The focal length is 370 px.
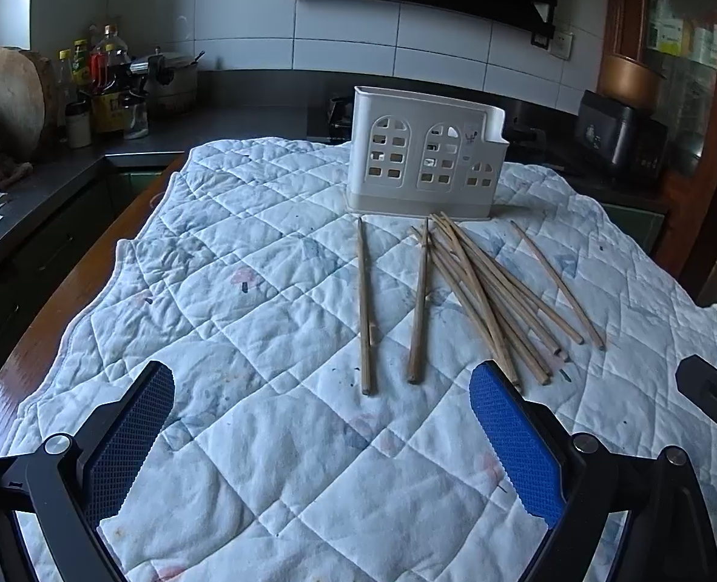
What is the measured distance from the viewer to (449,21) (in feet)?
3.127

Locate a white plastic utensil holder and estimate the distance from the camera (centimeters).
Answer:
(425,153), 39.5 centimeters

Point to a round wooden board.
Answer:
[6, 93]

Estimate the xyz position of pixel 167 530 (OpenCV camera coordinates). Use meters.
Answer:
(-0.091, 0.124, 0.142)

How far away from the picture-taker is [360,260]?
1.117 ft

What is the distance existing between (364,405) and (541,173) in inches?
26.57

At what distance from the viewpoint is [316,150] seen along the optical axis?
0.629 m

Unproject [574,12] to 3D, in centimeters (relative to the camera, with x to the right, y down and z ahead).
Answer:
(83.6, -98.4, 91.4)

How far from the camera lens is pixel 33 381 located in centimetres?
19.0

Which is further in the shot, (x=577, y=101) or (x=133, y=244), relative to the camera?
(x=577, y=101)

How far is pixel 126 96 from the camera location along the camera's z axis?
0.650m

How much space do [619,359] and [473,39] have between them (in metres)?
1.149

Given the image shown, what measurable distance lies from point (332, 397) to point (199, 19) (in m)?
1.203

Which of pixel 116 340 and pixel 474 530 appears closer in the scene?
pixel 474 530

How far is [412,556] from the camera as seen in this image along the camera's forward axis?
0.151 meters

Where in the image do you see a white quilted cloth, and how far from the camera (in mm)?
(258, 329), 267 mm

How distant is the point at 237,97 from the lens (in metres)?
1.016

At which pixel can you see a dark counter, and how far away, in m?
(34, 183), 0.480 m

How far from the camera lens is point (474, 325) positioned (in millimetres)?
293

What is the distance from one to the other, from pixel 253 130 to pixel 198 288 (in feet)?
2.072

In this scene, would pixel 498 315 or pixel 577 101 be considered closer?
pixel 498 315
